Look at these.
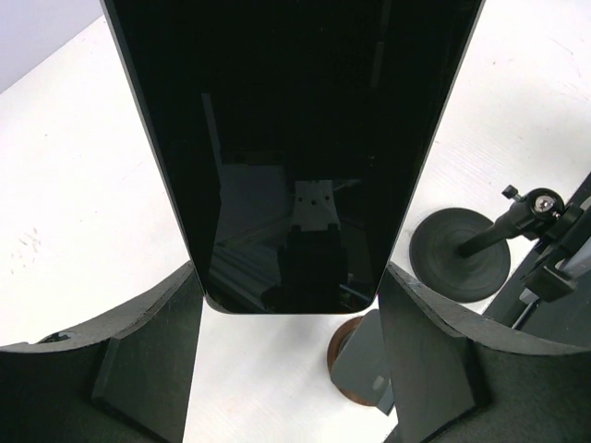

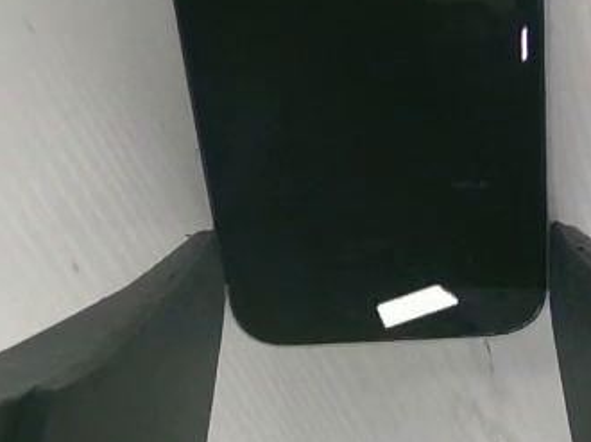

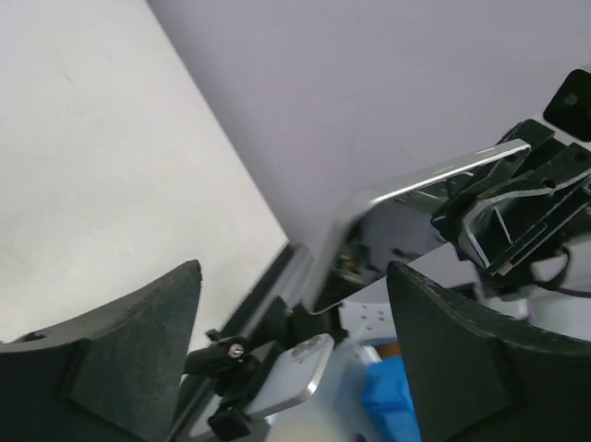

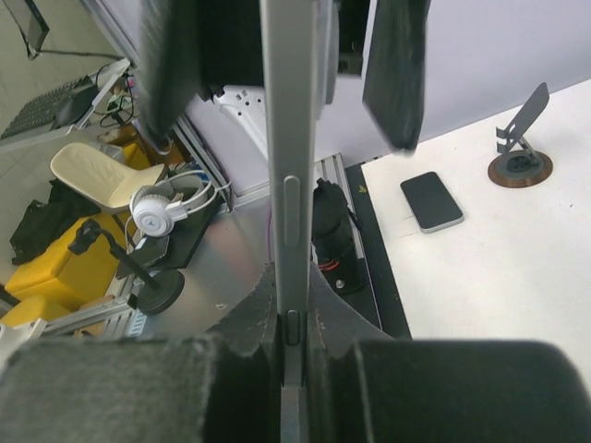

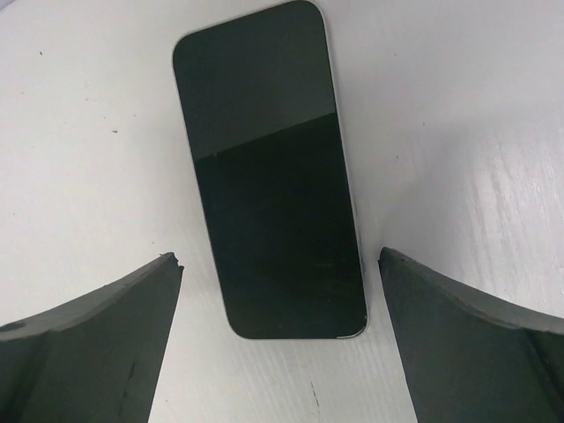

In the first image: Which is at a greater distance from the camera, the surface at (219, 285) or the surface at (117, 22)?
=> surface at (219, 285)
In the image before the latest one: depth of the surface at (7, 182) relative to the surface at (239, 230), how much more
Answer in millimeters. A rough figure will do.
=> 1383
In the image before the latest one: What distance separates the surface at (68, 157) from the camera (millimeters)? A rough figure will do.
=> 2146
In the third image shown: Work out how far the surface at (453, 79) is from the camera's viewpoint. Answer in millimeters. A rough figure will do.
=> 644
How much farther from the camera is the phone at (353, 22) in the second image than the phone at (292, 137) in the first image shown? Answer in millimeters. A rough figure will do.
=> 37
